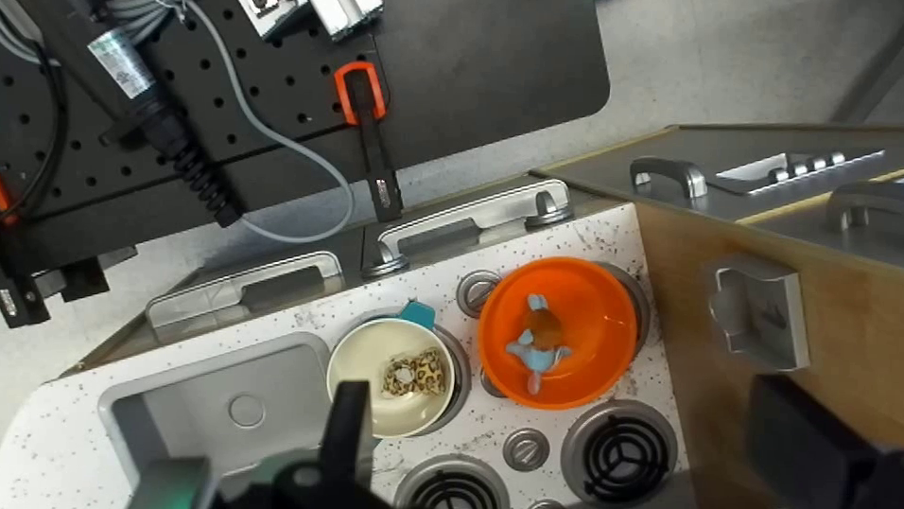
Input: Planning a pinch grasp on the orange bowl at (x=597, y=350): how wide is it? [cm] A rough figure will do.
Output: around 16 cm
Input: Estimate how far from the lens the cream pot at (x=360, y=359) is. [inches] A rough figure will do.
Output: around 29 in
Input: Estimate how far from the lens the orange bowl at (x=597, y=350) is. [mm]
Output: around 696 mm
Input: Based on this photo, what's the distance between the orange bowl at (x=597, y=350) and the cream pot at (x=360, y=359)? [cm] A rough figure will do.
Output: around 24 cm
